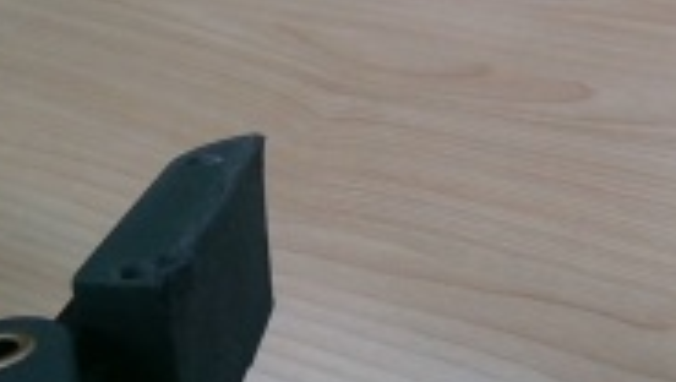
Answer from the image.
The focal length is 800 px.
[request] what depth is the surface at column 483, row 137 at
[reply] The camera is 286mm from the surface at column 483, row 137.
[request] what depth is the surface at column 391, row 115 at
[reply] The camera is 303mm from the surface at column 391, row 115.
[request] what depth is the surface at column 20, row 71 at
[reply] The camera is 364mm from the surface at column 20, row 71.
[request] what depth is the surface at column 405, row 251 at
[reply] The camera is 257mm from the surface at column 405, row 251.
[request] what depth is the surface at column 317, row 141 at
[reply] The camera is 300mm from the surface at column 317, row 141.
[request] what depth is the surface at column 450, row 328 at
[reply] The camera is 235mm from the surface at column 450, row 328.
